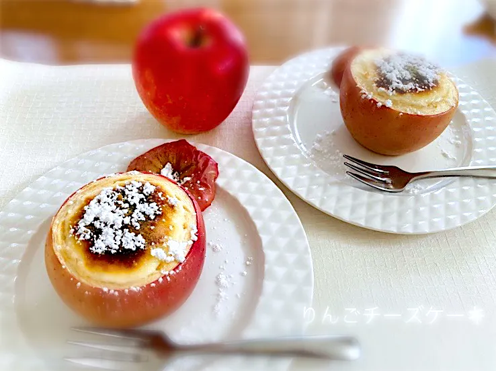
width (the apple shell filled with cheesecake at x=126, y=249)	8.5cm.
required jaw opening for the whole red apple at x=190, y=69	7.8cm.
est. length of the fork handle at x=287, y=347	9.4cm.
